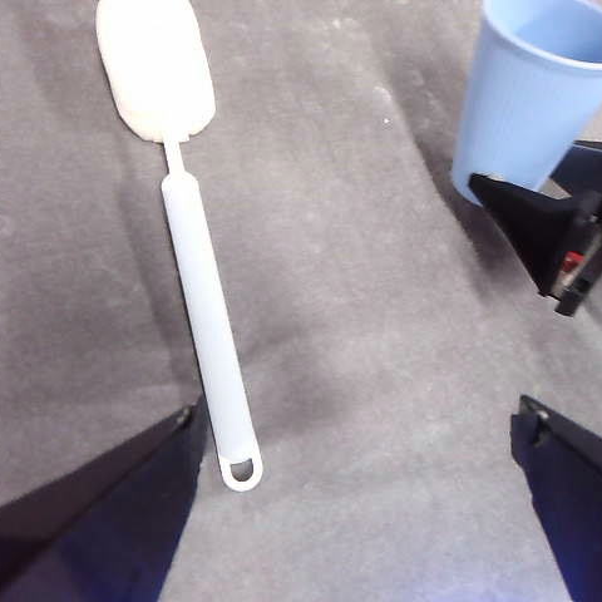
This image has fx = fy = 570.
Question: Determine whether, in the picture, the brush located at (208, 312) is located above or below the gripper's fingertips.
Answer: above

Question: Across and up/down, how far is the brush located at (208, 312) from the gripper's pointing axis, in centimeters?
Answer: left 7.7, then down 3.4

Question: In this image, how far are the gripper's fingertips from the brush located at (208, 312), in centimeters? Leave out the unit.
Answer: 17.4

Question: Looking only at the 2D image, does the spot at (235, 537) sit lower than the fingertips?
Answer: yes

